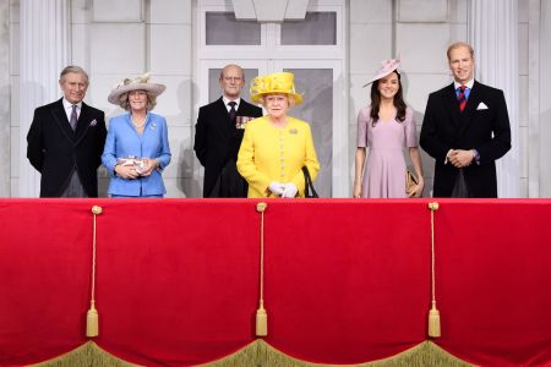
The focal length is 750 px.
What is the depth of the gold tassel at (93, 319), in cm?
335.0
